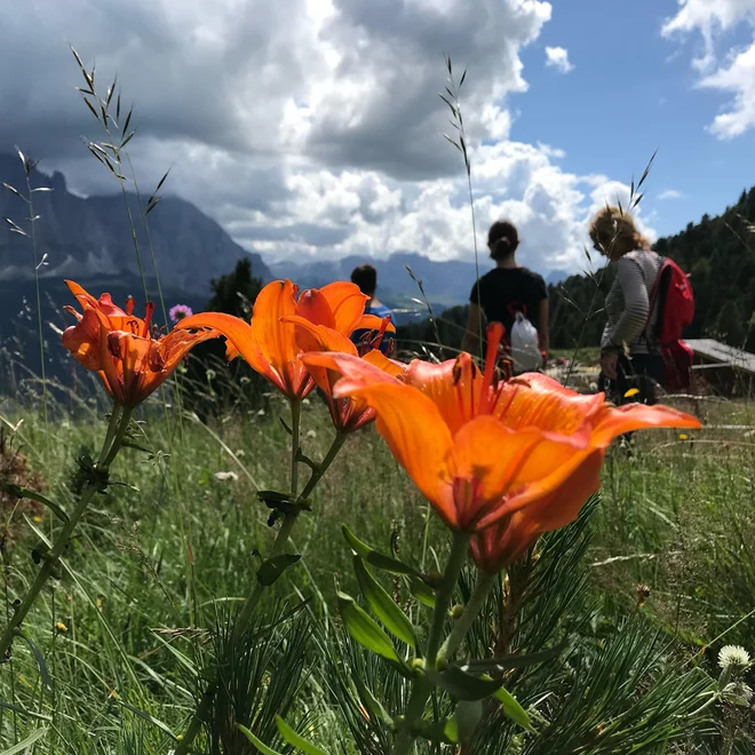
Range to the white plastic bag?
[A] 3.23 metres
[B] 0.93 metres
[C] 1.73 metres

A

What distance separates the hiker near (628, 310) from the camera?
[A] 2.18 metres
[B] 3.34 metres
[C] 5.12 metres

B

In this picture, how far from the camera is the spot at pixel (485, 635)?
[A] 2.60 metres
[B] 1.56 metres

B

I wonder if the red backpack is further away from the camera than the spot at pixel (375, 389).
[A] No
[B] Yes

B

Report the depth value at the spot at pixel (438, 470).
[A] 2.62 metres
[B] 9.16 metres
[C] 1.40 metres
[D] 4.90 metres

C

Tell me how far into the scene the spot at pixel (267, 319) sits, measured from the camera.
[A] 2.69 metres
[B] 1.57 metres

B

